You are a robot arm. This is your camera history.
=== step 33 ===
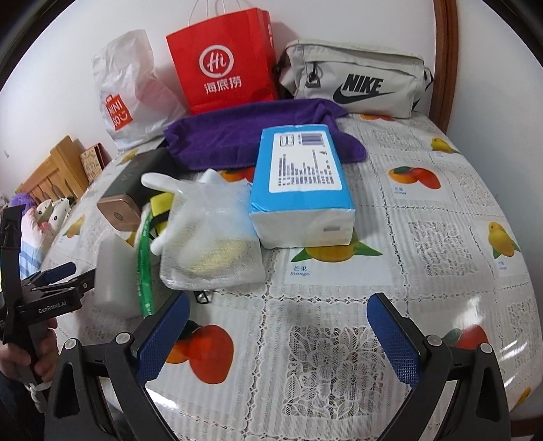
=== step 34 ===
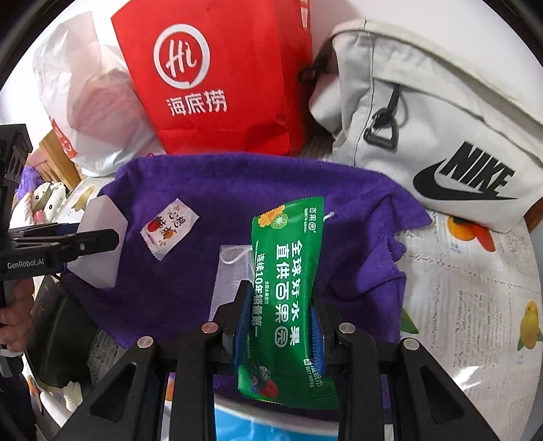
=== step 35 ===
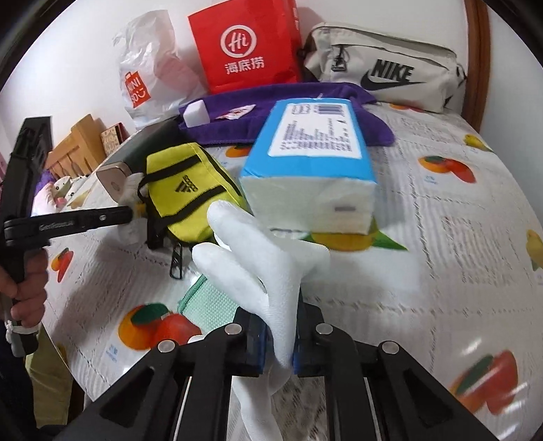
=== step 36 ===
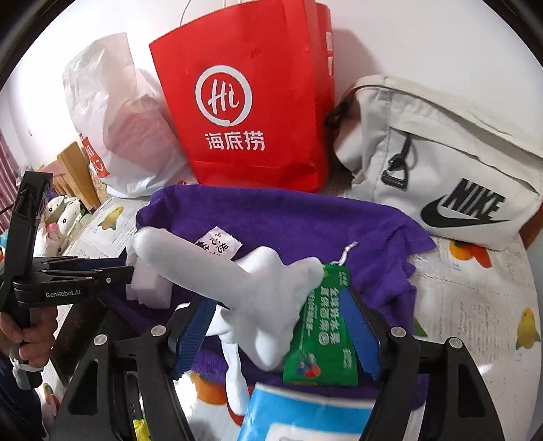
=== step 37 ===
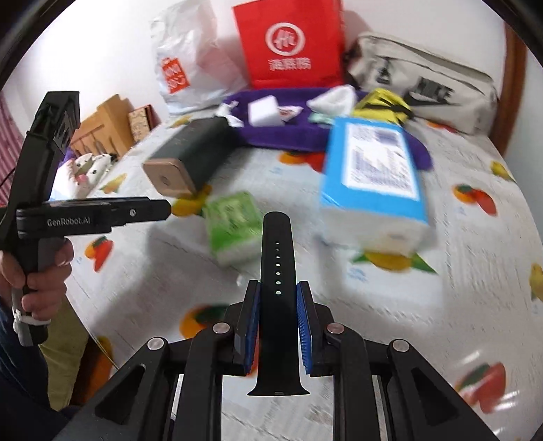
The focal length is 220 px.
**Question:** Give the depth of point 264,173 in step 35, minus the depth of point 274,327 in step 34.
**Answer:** 1.7 in.

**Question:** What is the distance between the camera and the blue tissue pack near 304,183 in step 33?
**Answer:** 7.3 in.

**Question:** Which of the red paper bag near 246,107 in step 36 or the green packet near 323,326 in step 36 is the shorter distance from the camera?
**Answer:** The green packet.

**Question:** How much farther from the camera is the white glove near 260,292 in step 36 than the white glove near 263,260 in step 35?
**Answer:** 1.4 in.

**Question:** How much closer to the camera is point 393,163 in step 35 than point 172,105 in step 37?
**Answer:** 12.3 in.

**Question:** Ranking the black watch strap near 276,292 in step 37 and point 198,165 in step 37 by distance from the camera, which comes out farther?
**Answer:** Point 198,165 in step 37.

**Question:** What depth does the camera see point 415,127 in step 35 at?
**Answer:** 10.9 in.

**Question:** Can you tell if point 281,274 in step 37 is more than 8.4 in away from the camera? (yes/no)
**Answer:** No.

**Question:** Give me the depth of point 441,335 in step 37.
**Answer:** 4.6 in.

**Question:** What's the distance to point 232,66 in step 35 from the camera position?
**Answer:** 16.0 in.

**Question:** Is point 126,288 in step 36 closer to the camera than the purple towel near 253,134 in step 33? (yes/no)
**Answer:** Yes.

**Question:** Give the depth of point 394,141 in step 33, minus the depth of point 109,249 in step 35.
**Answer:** 5.3 in.

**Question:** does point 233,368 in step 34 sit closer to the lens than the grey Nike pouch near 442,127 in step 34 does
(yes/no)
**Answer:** Yes.

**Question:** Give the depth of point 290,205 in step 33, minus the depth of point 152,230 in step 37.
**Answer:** -3.0 in.

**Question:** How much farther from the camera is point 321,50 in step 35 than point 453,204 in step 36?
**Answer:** 6.5 in.

